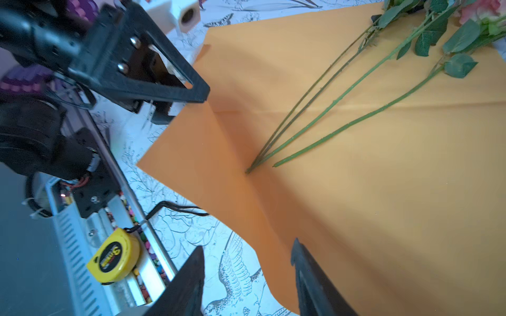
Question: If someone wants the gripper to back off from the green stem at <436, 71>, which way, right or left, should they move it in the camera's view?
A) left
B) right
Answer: A) left

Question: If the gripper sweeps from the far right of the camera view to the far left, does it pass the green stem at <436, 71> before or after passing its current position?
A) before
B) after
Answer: A) before

